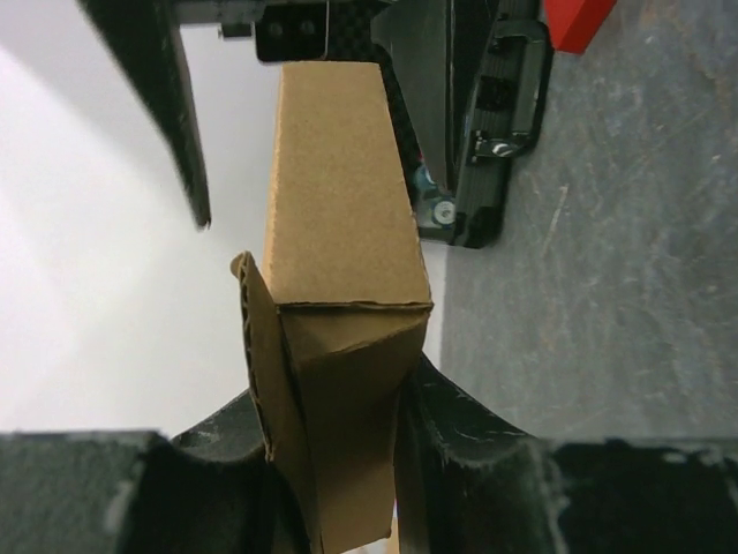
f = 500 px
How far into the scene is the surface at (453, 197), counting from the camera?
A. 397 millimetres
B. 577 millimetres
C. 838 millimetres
B. 577 millimetres
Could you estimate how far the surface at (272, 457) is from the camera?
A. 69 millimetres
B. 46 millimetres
A. 69 millimetres
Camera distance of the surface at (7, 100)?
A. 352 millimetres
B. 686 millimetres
B. 686 millimetres
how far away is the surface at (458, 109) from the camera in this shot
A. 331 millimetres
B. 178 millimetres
B. 178 millimetres
